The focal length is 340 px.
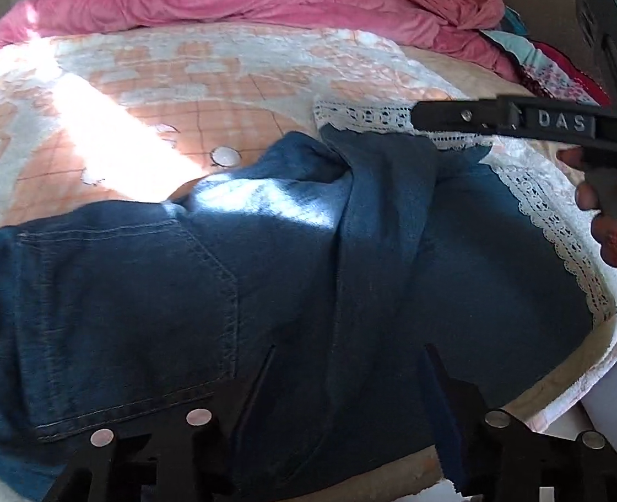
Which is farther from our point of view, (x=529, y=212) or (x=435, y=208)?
(x=529, y=212)

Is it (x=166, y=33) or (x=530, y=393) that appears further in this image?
(x=166, y=33)

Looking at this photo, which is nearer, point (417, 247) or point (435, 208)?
point (417, 247)

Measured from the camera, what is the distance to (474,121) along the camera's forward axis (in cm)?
14.6

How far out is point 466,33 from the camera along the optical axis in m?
0.873

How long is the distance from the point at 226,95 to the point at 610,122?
1.199ft

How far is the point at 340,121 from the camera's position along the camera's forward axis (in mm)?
328

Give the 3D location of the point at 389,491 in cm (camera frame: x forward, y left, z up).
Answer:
(14.8, -4.1, -13.1)

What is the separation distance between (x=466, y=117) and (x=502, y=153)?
317 mm

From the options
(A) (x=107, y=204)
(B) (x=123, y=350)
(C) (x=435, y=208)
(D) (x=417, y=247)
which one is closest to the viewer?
(B) (x=123, y=350)

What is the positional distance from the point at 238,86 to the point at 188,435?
1.303 feet

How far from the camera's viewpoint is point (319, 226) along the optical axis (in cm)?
20.2

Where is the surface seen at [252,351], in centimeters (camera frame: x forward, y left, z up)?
(15.6, 2.8, -4.7)

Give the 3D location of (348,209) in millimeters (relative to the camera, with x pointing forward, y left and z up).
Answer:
(217, -26, 27)

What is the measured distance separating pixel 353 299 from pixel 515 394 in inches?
4.93

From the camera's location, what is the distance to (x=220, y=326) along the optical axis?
0.160m

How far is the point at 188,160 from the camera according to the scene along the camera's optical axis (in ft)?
0.870

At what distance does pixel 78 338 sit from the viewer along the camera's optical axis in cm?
12.7

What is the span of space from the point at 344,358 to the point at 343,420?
31 mm

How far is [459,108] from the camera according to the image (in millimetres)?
151

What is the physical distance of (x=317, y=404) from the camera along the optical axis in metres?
0.148

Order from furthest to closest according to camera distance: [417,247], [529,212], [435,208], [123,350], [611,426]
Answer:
[611,426] → [529,212] → [435,208] → [417,247] → [123,350]

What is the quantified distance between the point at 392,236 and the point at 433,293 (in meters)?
0.045
